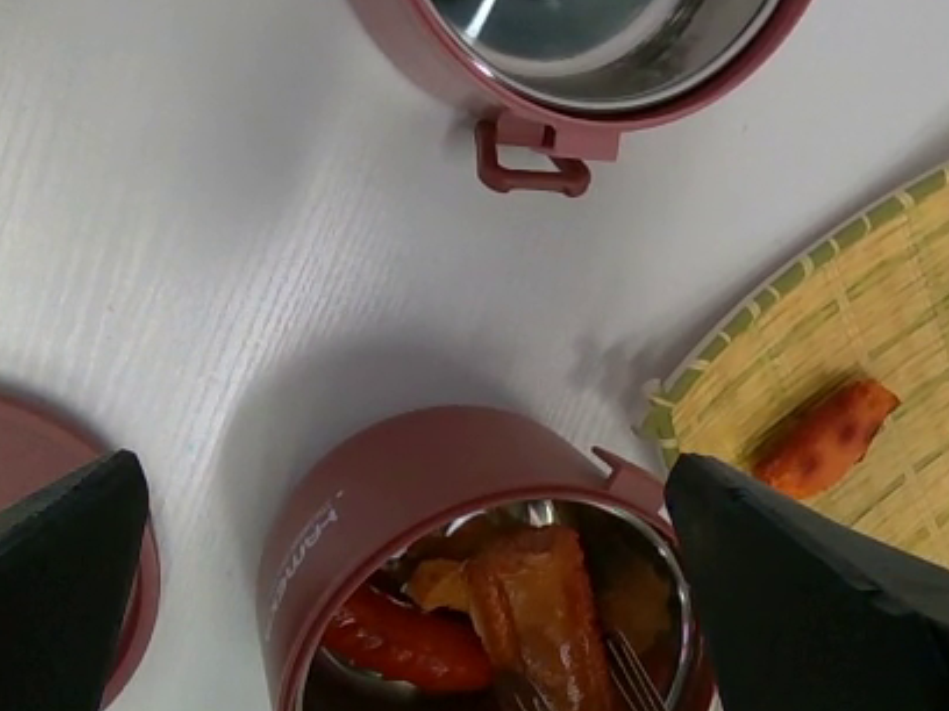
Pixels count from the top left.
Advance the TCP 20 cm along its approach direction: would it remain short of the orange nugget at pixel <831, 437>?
No.

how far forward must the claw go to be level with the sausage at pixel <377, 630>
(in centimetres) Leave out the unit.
5.7

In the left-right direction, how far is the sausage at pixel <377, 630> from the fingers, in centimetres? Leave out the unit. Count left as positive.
1.6

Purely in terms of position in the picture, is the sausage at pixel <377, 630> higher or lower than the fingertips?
Lower.

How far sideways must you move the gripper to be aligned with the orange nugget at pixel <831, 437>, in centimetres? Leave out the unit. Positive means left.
-16.9

